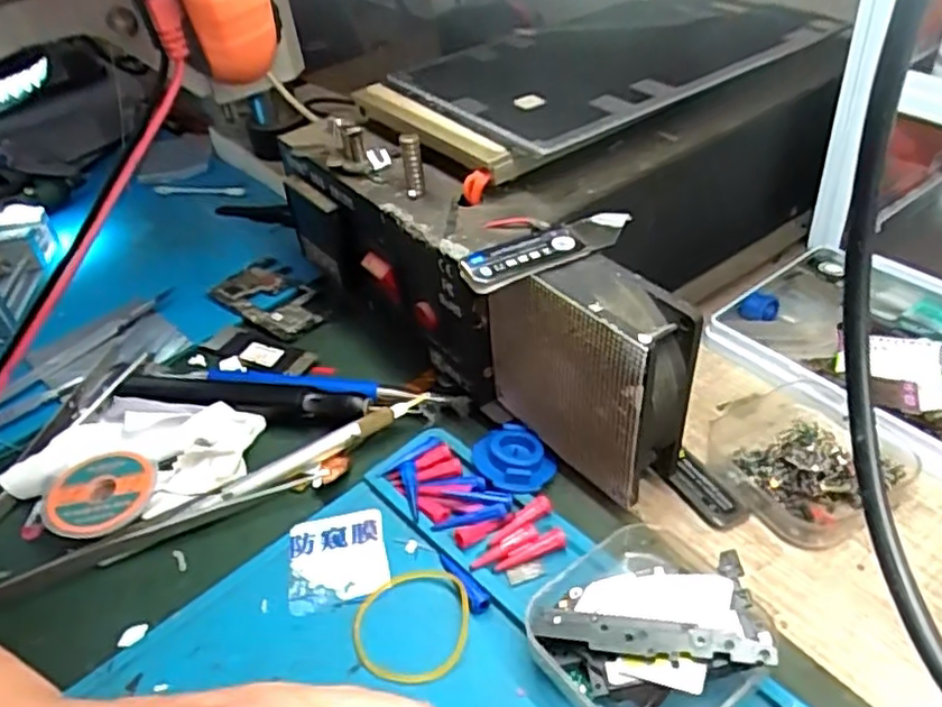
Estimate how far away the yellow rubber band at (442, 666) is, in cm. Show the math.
Endpoints: (351, 627), (469, 627)
Real size ≈ 4.1 cm
Apparent size = 469 - 351 = 118 px
Focal length ≈ 730 px
Distance from the camera = focal length · real size / apparent size = 730 · 4.1 / 118 = 25.4 cm
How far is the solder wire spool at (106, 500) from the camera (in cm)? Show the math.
Endpoints: (43, 521), (157, 468)
Real size ≈ 5.3 cm
Apparent size = √((157 - 43)² + (521 - 468)²) = 126 px
Distance from the camera = focal length · real size / apparent size = 730 · 5.3 / 126 = 30.7 cm
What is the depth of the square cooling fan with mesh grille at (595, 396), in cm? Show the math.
Endpoints: (606, 257), (606, 495)
Real size ≈ 9.0 cm
Apparent size = 495 - 257 = 238 px
Distance from the camera = focal length · real size / apparent size = 730 · 9.0 / 238 = 27.6 cm
